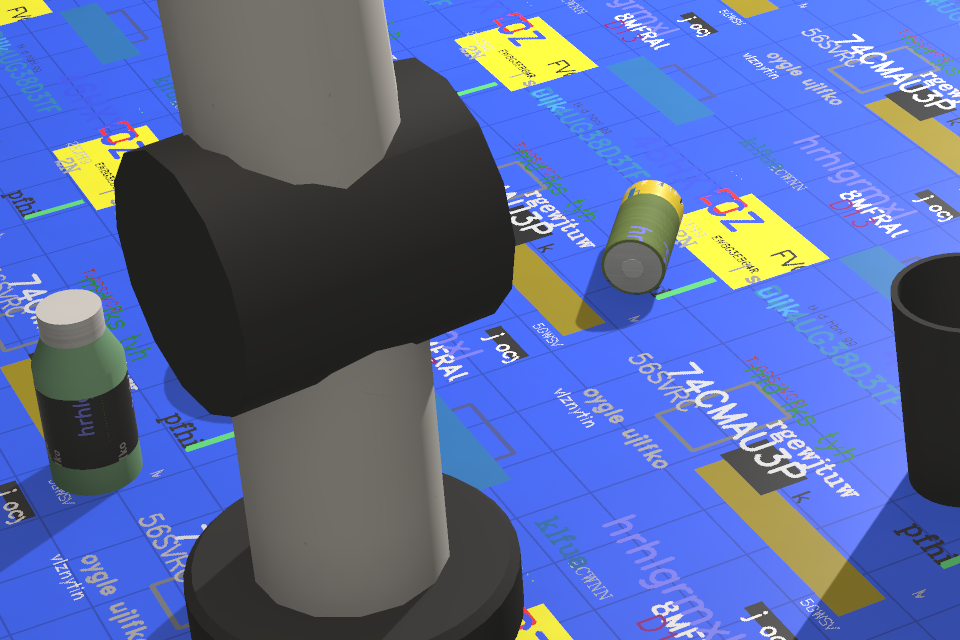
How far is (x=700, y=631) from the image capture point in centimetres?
112.8

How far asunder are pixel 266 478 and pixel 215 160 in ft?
0.482

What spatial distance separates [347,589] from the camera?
1.089 meters

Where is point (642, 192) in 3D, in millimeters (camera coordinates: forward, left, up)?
(1377, -84, 66)

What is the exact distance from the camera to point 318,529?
3.521 feet

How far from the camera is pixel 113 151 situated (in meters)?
1.522

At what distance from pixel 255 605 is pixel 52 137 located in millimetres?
513

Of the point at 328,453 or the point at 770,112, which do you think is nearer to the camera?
the point at 328,453

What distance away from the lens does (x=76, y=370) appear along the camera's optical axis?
1206 mm

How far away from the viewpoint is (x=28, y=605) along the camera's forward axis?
3.852 feet

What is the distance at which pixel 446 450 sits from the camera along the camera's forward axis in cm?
125.2

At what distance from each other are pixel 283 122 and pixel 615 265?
1.304 ft

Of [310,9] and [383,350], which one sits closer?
[310,9]

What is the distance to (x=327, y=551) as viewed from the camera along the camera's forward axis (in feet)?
3.539

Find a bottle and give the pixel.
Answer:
[84,396]

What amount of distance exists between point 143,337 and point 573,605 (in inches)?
12.42

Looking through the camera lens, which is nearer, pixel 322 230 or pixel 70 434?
pixel 322 230

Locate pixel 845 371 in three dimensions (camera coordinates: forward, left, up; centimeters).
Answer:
(128.5, -17.6, -2.5)
